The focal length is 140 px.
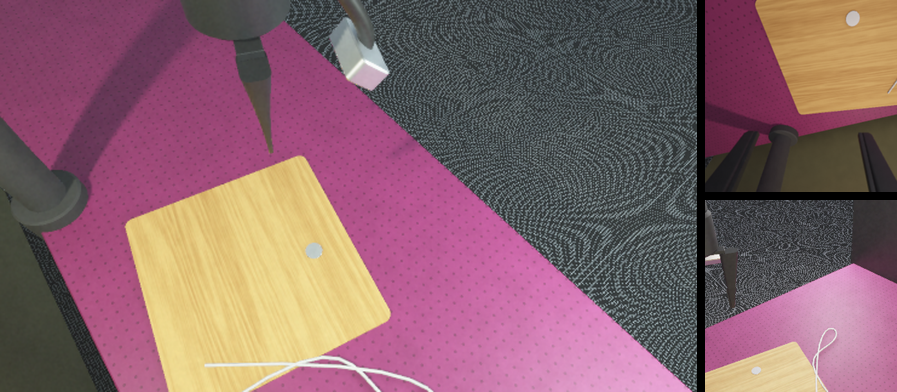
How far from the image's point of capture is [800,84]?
1.100ft

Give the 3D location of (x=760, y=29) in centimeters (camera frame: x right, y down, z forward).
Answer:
(-7.1, -12.0, 27.4)

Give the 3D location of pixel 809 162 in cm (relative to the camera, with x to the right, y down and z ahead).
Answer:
(4.1, 30.3, 65.2)

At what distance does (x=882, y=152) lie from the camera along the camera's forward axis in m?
0.52

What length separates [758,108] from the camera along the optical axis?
41.3cm

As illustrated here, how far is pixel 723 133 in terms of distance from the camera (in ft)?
1.69

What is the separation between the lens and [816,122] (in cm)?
41.7

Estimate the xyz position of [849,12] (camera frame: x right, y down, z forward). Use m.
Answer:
(0.080, -0.137, 0.223)

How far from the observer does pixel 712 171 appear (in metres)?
0.95

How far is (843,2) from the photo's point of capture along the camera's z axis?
218 mm

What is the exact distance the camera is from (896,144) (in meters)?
0.51

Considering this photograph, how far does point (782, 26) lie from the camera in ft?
0.85

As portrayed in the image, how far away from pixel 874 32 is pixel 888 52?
52 mm
